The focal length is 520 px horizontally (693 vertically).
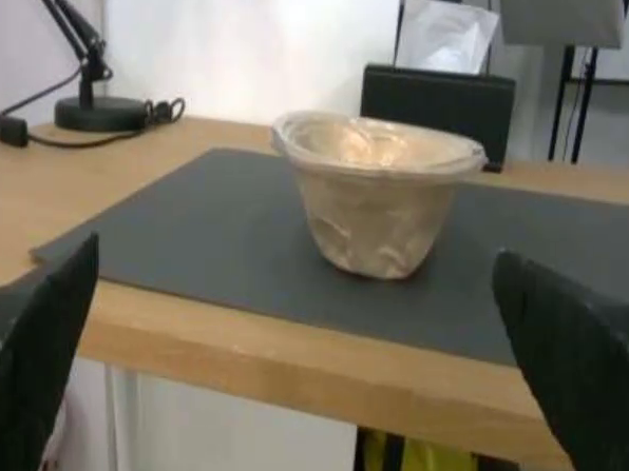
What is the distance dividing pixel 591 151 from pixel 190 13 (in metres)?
2.57

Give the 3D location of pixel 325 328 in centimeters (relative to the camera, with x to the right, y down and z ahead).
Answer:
(0.6, 4.1, 30.0)

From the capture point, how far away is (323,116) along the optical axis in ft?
1.50

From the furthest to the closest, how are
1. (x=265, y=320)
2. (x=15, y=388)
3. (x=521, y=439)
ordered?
(x=265, y=320), (x=521, y=439), (x=15, y=388)

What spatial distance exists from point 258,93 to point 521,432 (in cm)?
74.7

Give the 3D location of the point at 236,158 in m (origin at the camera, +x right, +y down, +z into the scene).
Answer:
(-0.099, -0.072, 0.642)

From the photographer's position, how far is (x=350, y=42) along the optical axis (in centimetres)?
88.3

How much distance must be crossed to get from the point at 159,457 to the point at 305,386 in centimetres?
98.7

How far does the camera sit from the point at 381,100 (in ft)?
2.40

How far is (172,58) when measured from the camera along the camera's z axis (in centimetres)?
93.4

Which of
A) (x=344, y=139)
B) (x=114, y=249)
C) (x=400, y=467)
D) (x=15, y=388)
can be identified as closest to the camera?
(x=15, y=388)

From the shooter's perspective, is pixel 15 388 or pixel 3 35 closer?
pixel 15 388

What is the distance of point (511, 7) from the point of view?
2.08 meters

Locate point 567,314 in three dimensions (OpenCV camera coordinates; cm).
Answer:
(4.8, 1.2, 10.3)

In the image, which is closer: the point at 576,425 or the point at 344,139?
the point at 576,425

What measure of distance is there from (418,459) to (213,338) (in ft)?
3.44

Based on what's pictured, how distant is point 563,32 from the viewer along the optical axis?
1920 mm

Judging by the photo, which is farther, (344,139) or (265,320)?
(344,139)

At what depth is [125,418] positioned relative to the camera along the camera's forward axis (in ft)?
3.44

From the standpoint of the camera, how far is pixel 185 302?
1.017 ft

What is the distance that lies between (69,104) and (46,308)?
73.7 centimetres

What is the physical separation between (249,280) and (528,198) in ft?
1.29

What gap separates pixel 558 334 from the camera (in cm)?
10.6
